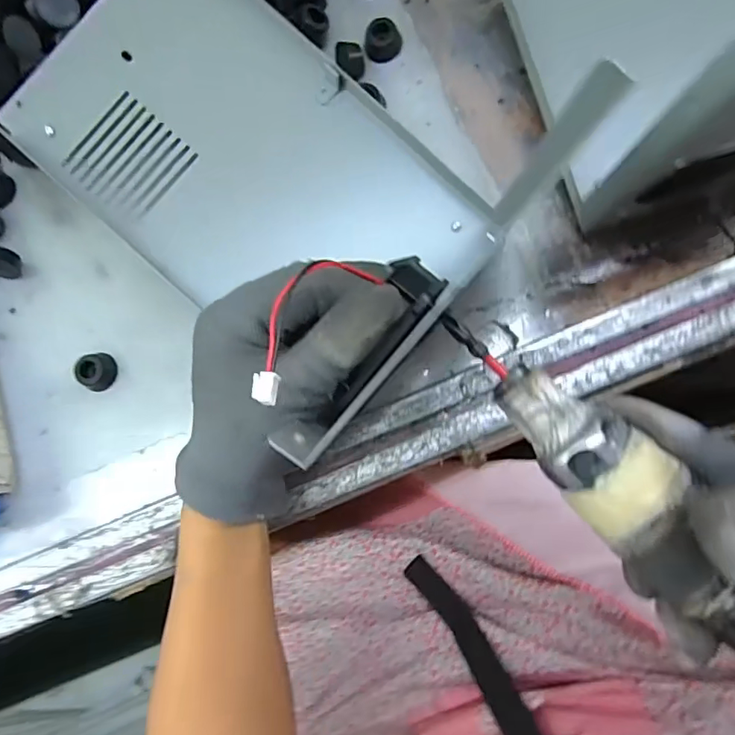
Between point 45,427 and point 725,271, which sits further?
point 45,427

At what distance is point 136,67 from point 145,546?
28.6cm

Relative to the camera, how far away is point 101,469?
33.1cm

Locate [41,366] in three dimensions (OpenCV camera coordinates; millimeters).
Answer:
(-214, 0, 347)

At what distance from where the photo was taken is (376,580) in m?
0.45

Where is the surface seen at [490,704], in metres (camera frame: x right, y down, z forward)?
(0.085, 0.231, 0.354)

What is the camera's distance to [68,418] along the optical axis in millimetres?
340

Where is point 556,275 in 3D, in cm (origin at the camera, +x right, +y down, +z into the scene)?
(11.3, -5.5, 31.8)

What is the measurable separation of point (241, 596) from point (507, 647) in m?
0.22

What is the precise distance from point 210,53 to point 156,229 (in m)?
0.11

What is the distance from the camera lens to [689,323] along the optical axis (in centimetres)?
30.3

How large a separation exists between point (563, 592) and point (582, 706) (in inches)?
2.80

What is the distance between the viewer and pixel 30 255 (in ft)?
1.18

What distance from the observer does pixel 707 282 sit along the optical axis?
30.5cm

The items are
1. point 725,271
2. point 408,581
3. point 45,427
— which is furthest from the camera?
point 408,581

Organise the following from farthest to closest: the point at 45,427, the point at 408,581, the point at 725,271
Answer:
the point at 408,581 > the point at 45,427 > the point at 725,271

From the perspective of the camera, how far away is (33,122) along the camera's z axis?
1.039ft

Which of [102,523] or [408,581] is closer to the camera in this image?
[102,523]

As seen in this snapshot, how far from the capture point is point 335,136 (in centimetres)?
31.6

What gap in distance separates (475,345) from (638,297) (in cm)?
14.4

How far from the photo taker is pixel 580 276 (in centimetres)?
31.7

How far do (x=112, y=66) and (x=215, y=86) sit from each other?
0.210 feet
